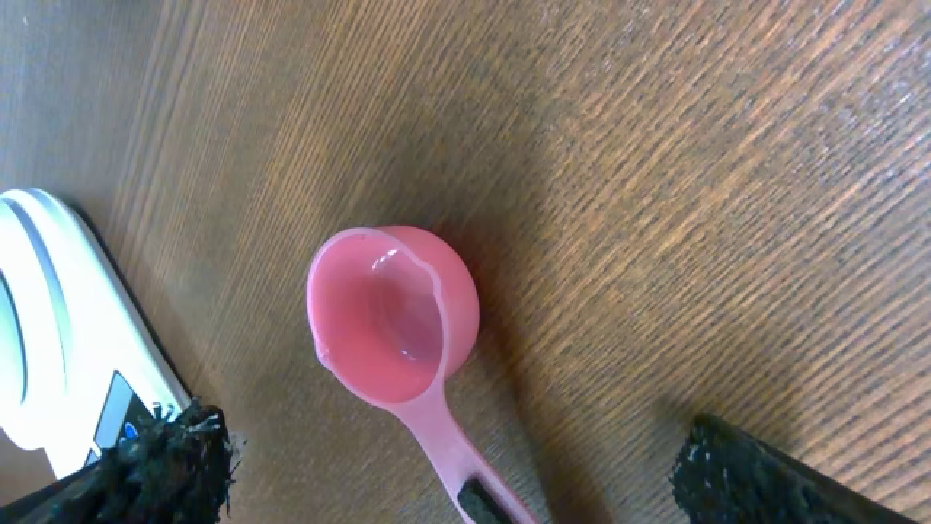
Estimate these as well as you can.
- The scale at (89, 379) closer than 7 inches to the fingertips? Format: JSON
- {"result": false}
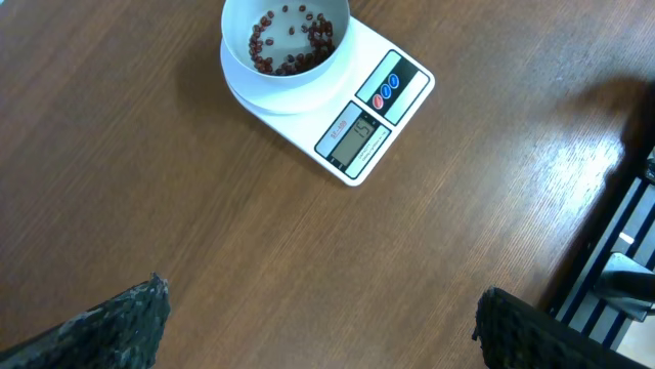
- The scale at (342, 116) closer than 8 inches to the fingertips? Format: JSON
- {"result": false}
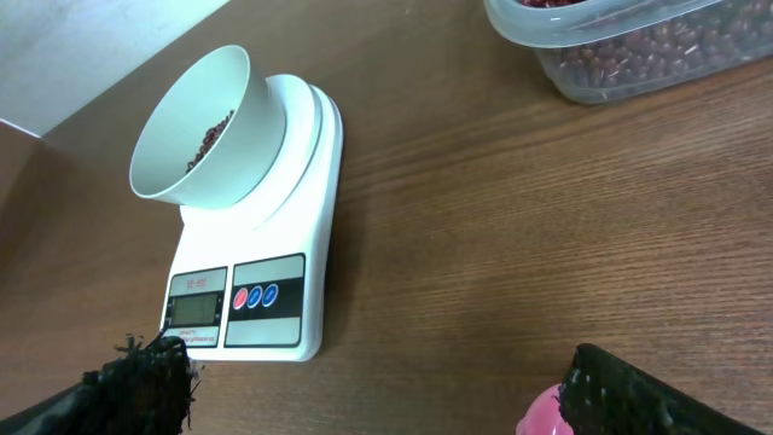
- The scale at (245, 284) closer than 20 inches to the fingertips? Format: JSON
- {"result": true}
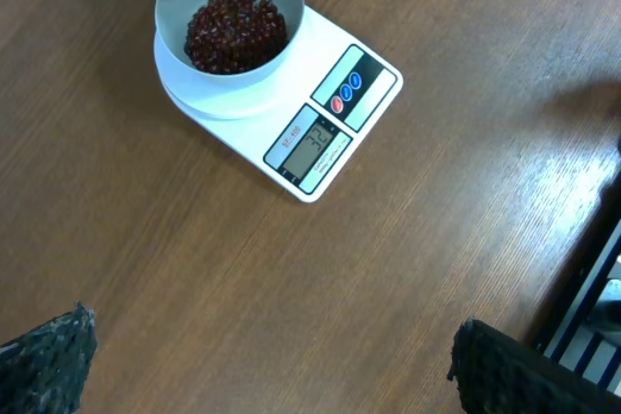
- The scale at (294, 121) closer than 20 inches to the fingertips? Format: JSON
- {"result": true}
